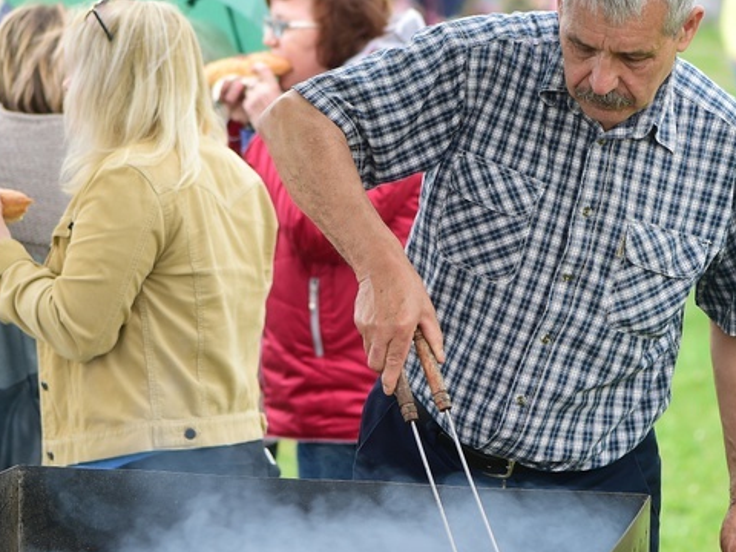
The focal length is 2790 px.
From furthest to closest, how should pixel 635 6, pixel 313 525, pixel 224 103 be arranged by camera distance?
pixel 224 103 → pixel 313 525 → pixel 635 6

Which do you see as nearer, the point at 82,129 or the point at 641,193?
the point at 641,193

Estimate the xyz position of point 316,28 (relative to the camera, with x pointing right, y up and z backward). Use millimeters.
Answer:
(-161, 777, -8761)

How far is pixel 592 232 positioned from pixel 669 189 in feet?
0.59

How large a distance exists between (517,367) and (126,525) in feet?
3.26

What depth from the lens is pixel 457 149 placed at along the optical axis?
589 cm

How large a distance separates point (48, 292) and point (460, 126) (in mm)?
1176

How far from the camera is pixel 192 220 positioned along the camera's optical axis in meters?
6.66

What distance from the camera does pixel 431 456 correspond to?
6204 mm

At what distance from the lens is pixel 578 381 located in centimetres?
584

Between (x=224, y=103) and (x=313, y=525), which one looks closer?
(x=313, y=525)

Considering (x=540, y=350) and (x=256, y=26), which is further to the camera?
(x=256, y=26)

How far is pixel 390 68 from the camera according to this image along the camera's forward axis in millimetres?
5574

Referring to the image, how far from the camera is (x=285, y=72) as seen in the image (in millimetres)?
8751

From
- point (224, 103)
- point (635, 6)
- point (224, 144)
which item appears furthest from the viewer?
point (224, 103)

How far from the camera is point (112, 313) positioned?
6.48 meters

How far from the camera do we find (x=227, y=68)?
346 inches

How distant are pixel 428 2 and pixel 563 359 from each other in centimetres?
3225

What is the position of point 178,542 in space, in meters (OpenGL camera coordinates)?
(-0.42, -0.59, -6.23)

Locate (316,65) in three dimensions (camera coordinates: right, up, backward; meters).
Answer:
(-0.16, 0.66, -8.79)

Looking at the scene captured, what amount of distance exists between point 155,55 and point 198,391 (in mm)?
827

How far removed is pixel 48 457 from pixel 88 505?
81 centimetres

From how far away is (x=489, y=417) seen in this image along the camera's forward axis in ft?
19.5
